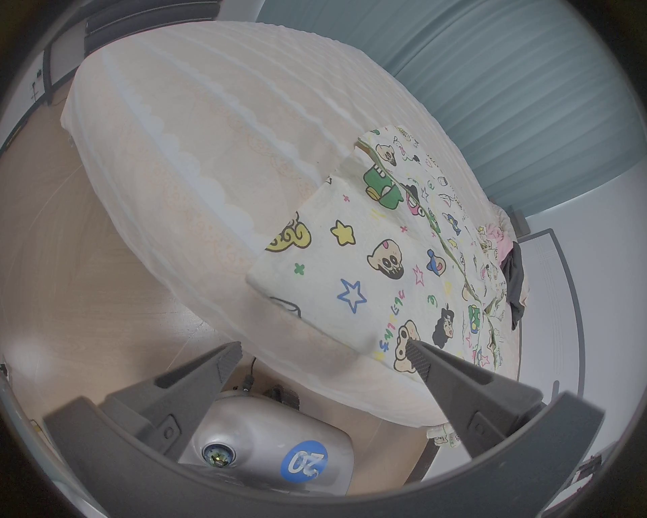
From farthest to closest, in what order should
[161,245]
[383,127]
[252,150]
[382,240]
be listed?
[383,127] > [382,240] > [252,150] > [161,245]

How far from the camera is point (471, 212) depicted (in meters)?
0.451

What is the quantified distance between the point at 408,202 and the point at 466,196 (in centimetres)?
50.9

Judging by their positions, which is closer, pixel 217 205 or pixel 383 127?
pixel 217 205

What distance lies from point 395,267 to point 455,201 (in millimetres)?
311

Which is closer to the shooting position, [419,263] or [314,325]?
[314,325]

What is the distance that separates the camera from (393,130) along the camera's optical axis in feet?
0.961

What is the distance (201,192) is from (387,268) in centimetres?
16.0

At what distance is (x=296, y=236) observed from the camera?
0.395 feet

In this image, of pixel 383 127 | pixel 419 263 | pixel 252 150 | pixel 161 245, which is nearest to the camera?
pixel 161 245

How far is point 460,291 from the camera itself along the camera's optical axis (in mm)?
229

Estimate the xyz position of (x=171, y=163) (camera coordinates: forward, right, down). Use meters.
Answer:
(0.091, -0.108, -0.068)

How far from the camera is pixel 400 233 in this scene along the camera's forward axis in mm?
178

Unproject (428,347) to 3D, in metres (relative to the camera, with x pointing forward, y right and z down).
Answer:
(0.074, 0.053, 0.044)

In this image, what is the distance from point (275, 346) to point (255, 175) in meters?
0.127

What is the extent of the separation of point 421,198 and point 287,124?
0.210 m

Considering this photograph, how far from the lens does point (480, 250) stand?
0.327 m

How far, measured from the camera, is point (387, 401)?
15.3cm

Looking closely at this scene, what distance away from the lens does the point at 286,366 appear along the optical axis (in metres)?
0.126

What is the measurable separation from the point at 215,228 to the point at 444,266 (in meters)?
0.268

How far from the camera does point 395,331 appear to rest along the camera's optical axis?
0.471 ft

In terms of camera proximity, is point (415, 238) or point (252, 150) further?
point (415, 238)

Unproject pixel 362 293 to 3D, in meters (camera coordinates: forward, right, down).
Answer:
(0.135, 0.031, 0.027)
